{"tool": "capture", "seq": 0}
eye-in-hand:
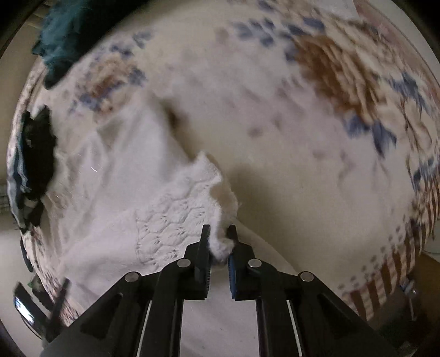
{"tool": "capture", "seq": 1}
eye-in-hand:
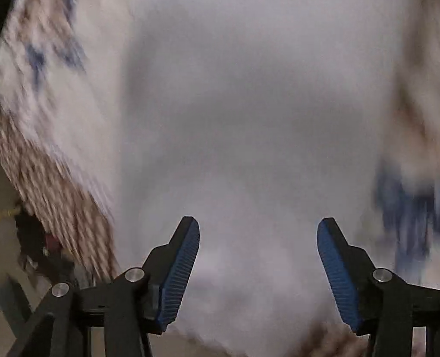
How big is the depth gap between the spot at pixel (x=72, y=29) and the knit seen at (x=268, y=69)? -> 8.7 cm
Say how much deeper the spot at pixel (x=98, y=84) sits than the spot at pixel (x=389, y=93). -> 10.9 cm
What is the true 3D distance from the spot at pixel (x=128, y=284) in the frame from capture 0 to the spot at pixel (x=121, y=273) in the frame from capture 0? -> 10.9 cm
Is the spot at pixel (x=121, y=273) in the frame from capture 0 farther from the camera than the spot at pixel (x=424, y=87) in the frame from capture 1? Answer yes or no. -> yes
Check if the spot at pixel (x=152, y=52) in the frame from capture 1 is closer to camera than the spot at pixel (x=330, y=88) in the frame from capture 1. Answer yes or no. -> no
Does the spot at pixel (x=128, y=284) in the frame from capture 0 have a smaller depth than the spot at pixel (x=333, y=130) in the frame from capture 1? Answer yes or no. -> yes
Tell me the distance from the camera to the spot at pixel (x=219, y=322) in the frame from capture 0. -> 11.5 cm
